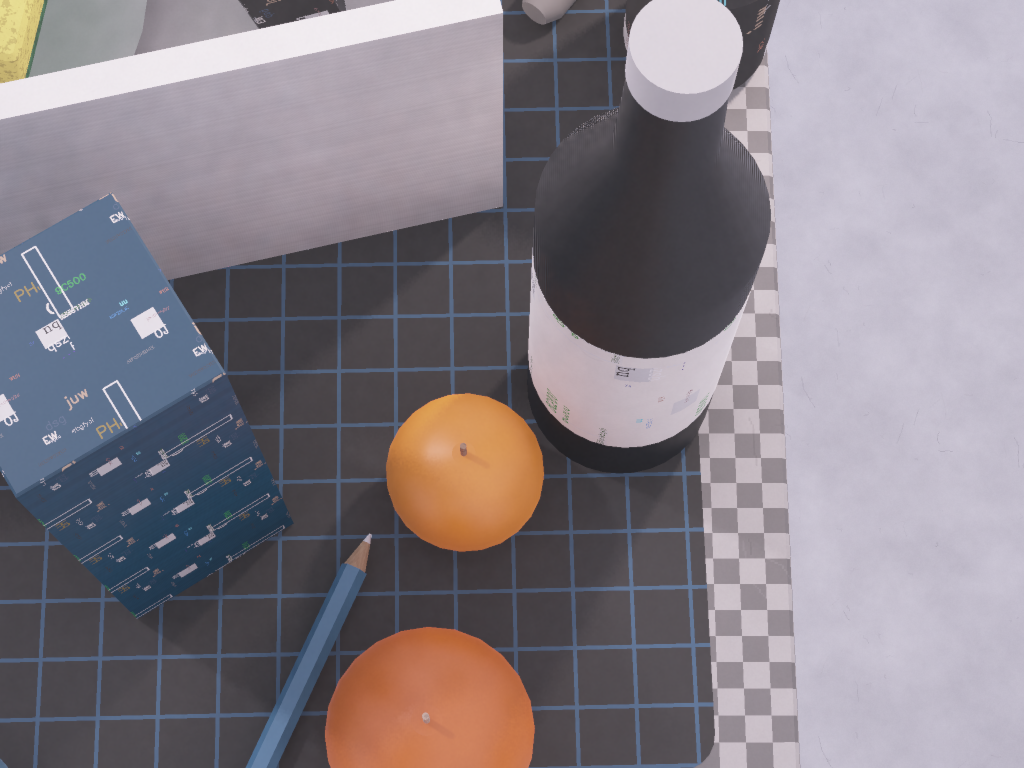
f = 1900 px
**Question:** Depth to the box seen at [123, 415], please. A rough figure will do. Tell me briefly.
**Answer:** Roughly 23 inches.

**Question:** From this vantage point, how far off is the bottle seen at [645, 249]? A rough figure will do. Tell me briefly.
**Answer:** It's about 23 inches away.

**Question:** From the camera, how far is the point at [352, 5]? A rough figure will do. Tell me briefly.
**Answer:** Estimated at 33 inches.

**Question:** Of the point at [508, 55] and the point at [787, 436], which one is farther from the camera? Tell me briefly.
**Answer:** The point at [787, 436], it's more distant.

**Question:** Estimate how far the point at [508, 55] lies from the bottle seen at [645, 249] in the physical scene. A rough figure will do. Tell me briefly.
**Answer:** Looks like 11 inches.

**Question:** Give me the depth of the point at [53, 6]. A rough figure will do. Tell me briefly.
**Answer:** About 33 inches.

